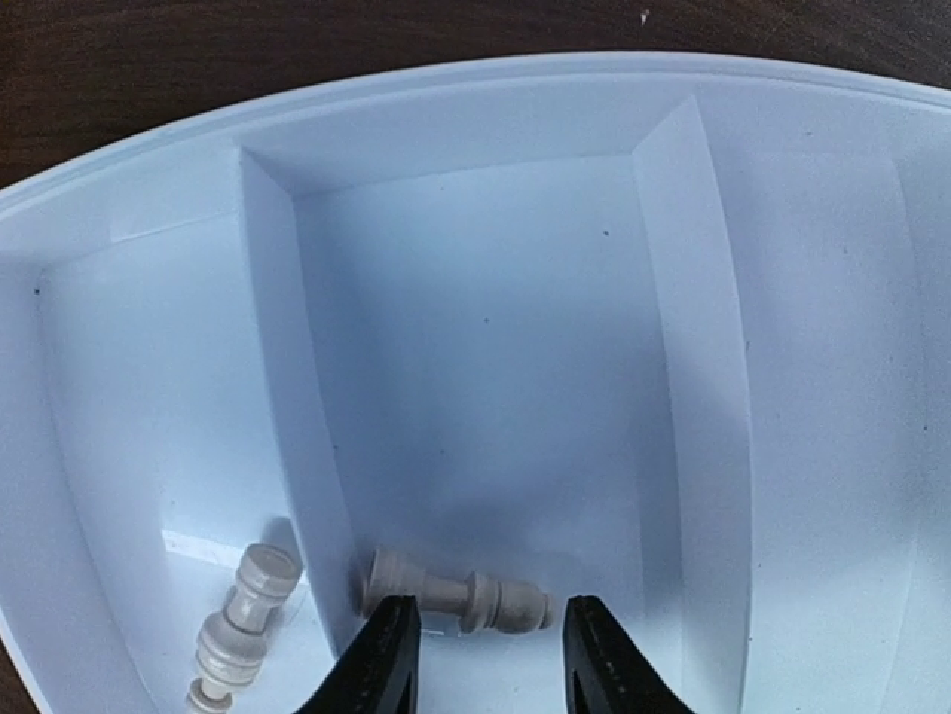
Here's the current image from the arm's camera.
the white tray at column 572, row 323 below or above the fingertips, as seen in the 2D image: Above
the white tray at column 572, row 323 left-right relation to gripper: Right
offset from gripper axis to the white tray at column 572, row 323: Right by 2cm and up by 5cm
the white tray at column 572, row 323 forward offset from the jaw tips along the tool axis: 4cm
